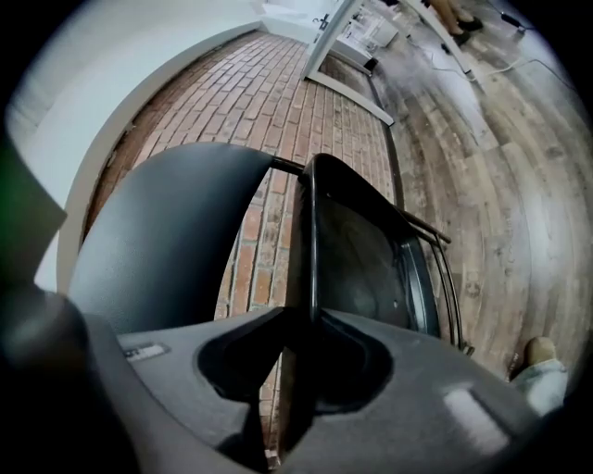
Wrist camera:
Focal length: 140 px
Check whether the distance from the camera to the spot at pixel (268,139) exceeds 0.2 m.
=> Yes.
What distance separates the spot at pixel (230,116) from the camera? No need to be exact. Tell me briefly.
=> Around 0.42 m.
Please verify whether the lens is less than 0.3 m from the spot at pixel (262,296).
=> No.
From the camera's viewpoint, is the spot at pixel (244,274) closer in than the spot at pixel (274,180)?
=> Yes.
